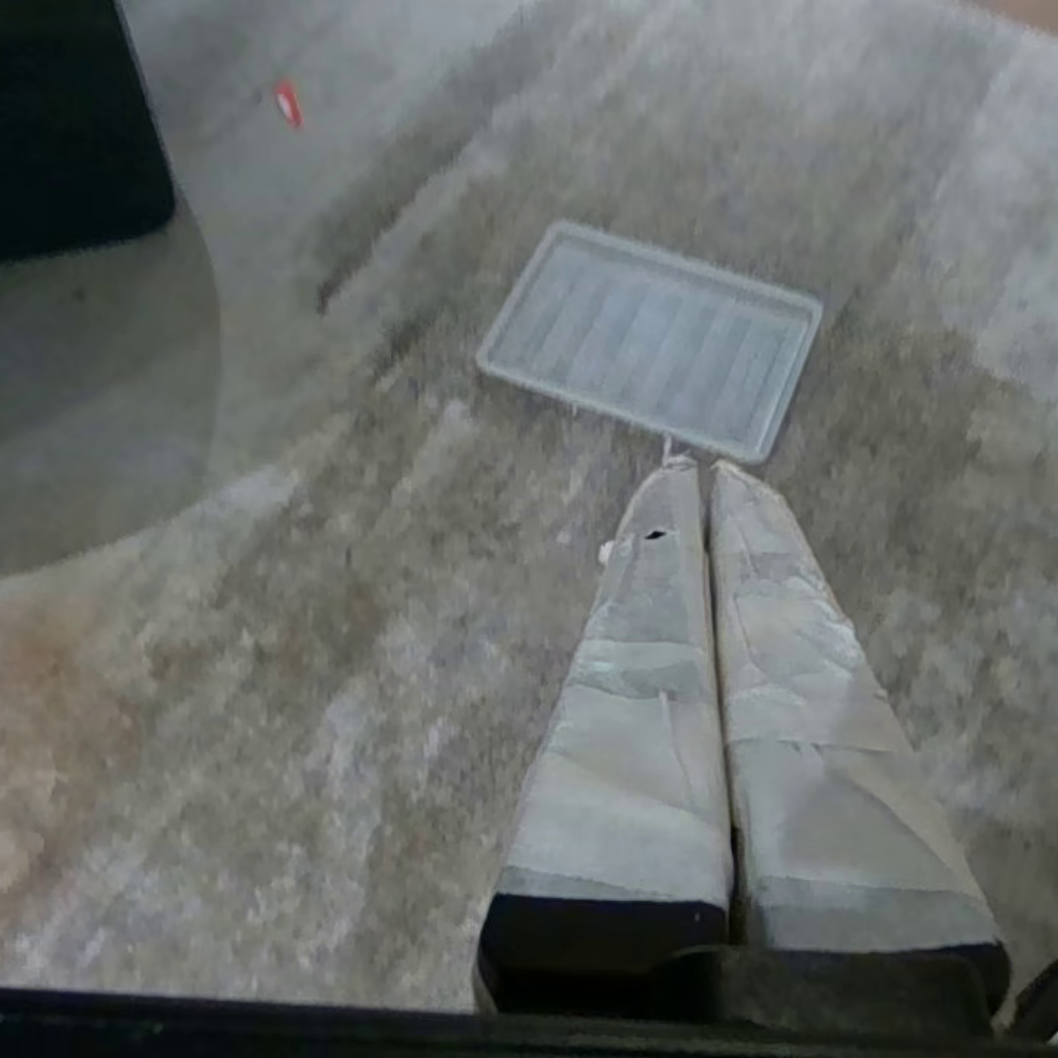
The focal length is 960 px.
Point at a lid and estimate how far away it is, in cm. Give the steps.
Pixel: (653, 340)
Endpoints: (512, 291), (795, 385)
Size in the image = √((795 - 512)² + (385 - 291)²) = 298 px
Real size ≈ 27.3 cm
Distance = focal length × real size / size in the image = 960 × 27.3 / 298 = 87.9 cm
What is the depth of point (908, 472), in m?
0.804
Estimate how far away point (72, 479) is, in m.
0.799
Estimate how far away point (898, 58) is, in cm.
103.1
